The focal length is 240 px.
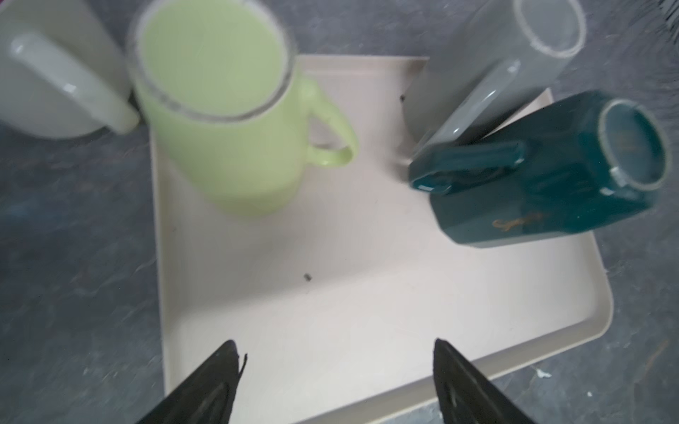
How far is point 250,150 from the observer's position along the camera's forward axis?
102 millimetres

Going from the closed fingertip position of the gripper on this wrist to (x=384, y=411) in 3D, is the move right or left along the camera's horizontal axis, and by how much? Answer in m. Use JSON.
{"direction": "right", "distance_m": 0.036}

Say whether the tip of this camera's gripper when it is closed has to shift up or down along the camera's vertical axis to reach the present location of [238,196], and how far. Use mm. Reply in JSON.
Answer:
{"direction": "up", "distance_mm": 60}

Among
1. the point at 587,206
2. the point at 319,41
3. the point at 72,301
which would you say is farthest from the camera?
the point at 319,41

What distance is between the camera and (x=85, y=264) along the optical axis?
15.6 centimetres

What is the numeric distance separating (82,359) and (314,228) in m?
0.17

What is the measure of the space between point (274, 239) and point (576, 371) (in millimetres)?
305

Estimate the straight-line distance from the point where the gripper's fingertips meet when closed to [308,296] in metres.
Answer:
0.09

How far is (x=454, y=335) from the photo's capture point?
0.20 m

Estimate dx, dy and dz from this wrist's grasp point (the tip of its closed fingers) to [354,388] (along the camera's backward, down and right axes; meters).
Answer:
(-0.083, 0.072, 0.013)

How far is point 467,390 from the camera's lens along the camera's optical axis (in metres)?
0.07

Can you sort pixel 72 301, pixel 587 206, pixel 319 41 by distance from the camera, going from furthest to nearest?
pixel 319 41
pixel 72 301
pixel 587 206

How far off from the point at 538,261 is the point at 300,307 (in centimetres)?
23.5

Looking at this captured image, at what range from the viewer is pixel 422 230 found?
0.21 m

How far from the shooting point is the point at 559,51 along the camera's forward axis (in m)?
0.14

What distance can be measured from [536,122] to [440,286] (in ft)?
0.43

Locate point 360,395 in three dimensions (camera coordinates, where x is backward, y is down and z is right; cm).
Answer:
(-17.8, 12.7, 1.8)

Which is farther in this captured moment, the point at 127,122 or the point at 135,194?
the point at 135,194

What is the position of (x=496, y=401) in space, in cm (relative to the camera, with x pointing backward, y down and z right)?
(-6.3, 4.7, 4.2)

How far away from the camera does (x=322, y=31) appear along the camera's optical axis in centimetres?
22.7

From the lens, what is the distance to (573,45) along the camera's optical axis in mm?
139

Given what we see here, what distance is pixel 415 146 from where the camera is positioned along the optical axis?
0.732 ft

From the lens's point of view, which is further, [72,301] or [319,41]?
[319,41]

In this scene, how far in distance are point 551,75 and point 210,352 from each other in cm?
27.8

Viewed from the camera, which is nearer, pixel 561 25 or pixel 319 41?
pixel 561 25

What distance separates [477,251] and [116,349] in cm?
28.5

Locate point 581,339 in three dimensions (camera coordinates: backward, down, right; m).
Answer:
(-0.216, 0.107, 0.223)
